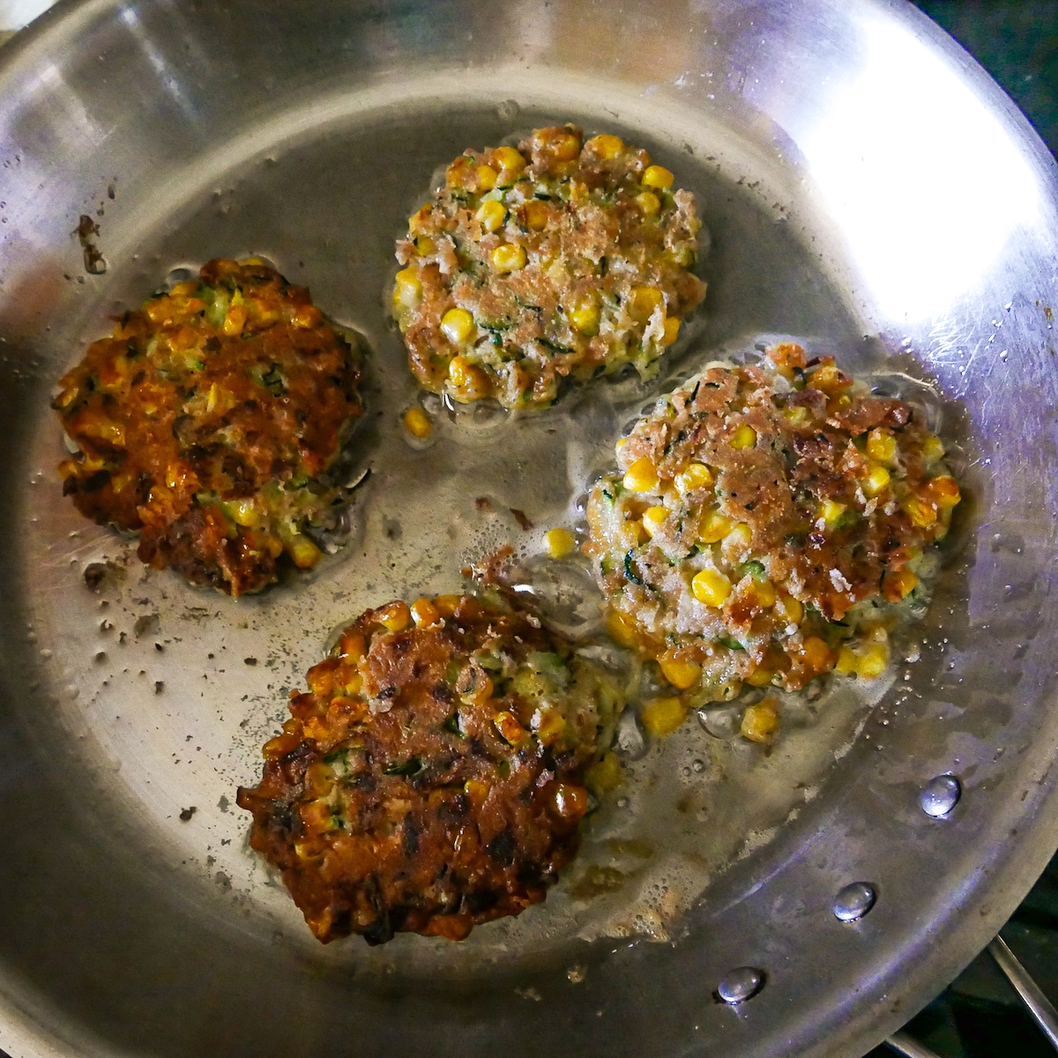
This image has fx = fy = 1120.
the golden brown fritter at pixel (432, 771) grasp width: 83 mm
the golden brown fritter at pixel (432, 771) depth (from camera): 247 mm
